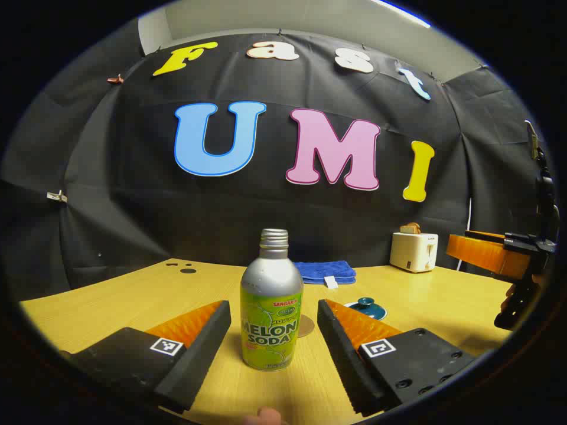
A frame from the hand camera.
For my depth test, please say which of pixel (181, 337) and pixel (416, 123) is the farther object.
Probably pixel (416, 123).
Let me know whether pixel (240, 119) is farther from the camera than 0.3 m.
Yes
From where this photo was taken, how far away is pixel (179, 176)?
Depth: 0.572 m.
Taking depth into account, what's the distance between pixel (297, 164) and pixel (311, 113)?
roughly 0.243 m
Estimate depth: pixel (297, 164).
It's roughly 0.606 m from the lens.
What is the Euclidean distance between pixel (195, 186) and pixel (179, 176)?
I'd say 0.078 m.
What depth does the camera see pixel (195, 186) at?
Looks like 0.584 m.
Let me know whether pixel (311, 113) is farther from the camera than 1 m.
No
